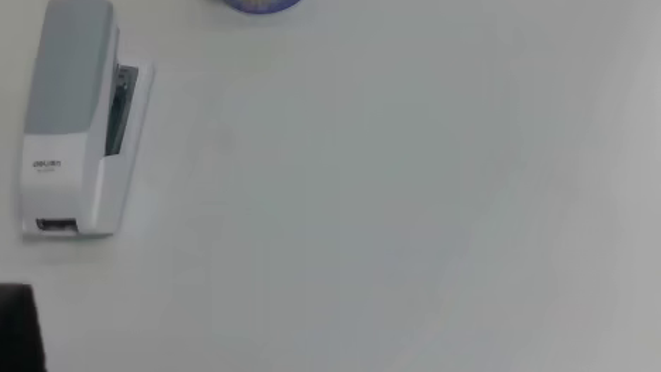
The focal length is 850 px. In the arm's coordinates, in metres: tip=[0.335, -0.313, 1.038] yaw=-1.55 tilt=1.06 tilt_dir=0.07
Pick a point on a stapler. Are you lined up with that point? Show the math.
Stapler: at (88, 94)
Going straight down, the gripper lands: below the image
Error right in the image ≈ -0.183 m
Error up in the image ≈ 0.257 m
Image right, in the arm's axes = (cos(yaw), sin(yaw)) = (cos(-1.55), sin(-1.55)) = (0.021, -1.000)
Image up, in the arm's axes = (-sin(yaw), cos(yaw)) = (1.000, 0.021)
Move = error right * image right + error up * image up = -0.183 * (0.021, -1.000) + 0.257 * (1.000, 0.021) = (0.253, 0.188) m
Goal = tip + move = (0.335, -0.313) + (0.253, 0.188) = (0.588, -0.125) m
Distance to move = sqrt(0.253^2 + 0.188^2) = 0.315 m
Lined up (within 0.02 m)? 0.315 >= 0.02, so no
